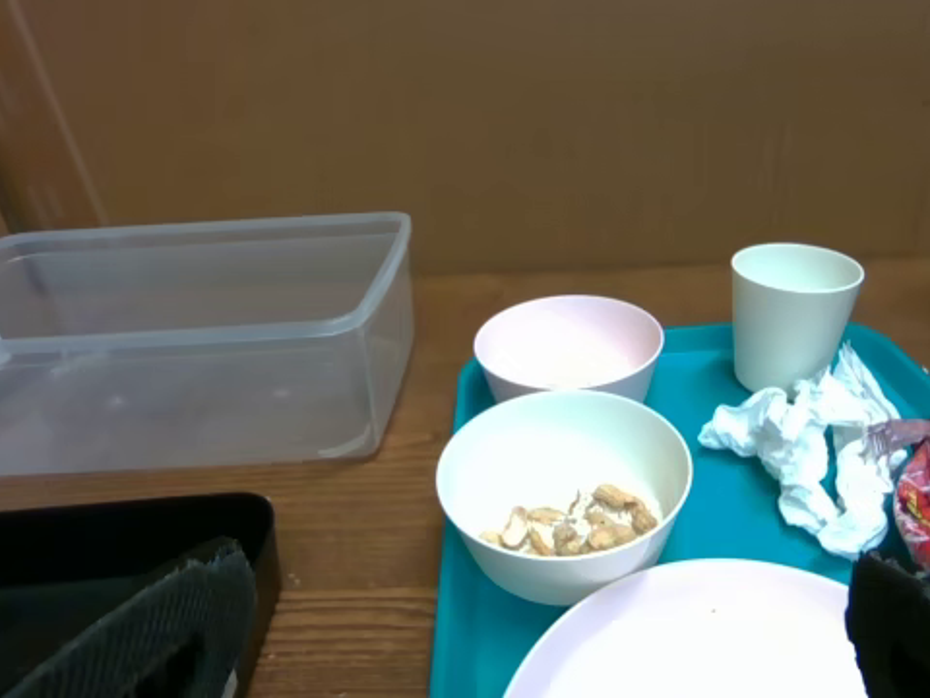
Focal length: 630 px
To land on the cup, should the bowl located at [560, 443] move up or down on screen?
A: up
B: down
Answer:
A
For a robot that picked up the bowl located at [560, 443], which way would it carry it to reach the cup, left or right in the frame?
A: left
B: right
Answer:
B
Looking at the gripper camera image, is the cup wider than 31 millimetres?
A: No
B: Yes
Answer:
B
